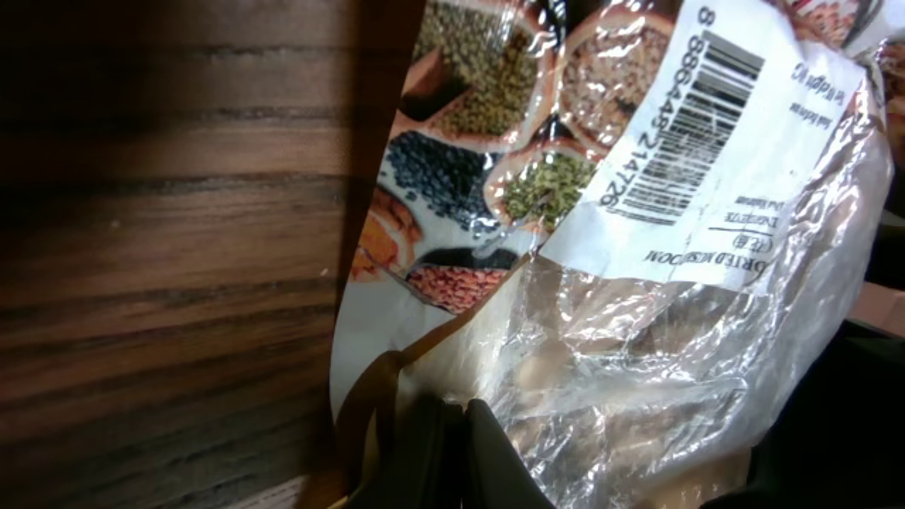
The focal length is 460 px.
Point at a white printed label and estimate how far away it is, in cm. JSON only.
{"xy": [676, 218], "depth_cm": 10.3}
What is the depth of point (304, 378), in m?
0.072
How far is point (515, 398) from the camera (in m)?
0.105
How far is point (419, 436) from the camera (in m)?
0.073
